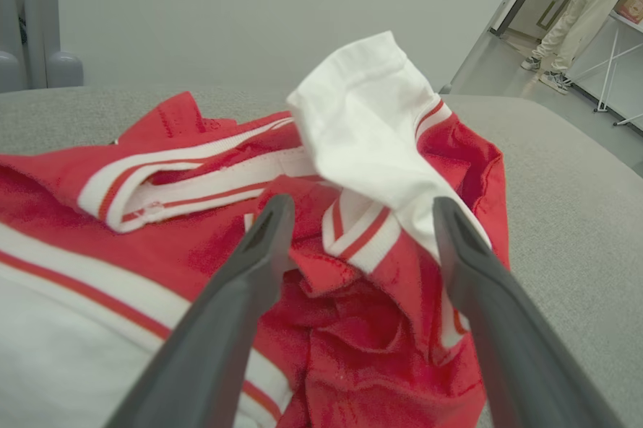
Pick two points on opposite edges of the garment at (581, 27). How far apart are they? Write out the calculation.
Physical size ≈ 29.6 cm
Edges: (562, 15), (594, 36)
Size in the image = sqrt((594 - 562)^2 + (36 - 15)^2) = 38 px
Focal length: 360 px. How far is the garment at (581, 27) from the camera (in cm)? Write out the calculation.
Depth = focal length * physical size / size in the image = 360 * 29.6 / 38 = 280.4 cm
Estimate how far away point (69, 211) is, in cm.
12.0
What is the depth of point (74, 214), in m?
0.119
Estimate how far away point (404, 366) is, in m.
0.119
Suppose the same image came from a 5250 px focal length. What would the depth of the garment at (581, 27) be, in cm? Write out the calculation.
Depth = focal length * physical size / size in the image = 5250 * 29.6 / 38 = 4089.5 cm
